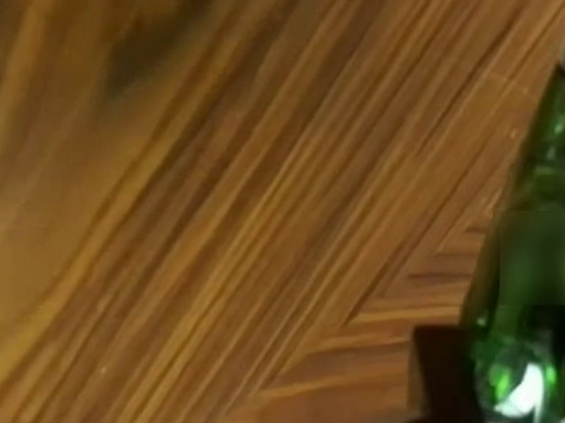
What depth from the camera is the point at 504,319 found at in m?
0.162

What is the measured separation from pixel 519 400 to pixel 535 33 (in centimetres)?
13.4

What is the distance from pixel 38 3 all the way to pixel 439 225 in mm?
141

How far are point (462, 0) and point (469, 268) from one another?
0.301 ft

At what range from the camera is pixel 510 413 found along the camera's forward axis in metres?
0.162

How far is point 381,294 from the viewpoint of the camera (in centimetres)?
28.9

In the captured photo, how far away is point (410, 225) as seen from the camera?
28.0 centimetres

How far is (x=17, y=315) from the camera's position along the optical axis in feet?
0.713

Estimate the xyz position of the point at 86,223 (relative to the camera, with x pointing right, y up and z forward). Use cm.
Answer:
(-4.1, -0.3, 21.6)

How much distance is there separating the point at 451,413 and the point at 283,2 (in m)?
0.112

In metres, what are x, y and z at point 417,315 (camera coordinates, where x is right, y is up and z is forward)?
(0.041, -0.032, 0.304)

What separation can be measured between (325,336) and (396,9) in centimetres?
9.6

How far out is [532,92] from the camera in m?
0.279

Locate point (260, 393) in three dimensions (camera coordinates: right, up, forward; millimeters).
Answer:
(-6, -51, 280)

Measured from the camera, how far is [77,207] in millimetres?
212

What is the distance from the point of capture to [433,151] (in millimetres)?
269

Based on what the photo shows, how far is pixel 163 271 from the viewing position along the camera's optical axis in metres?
0.235
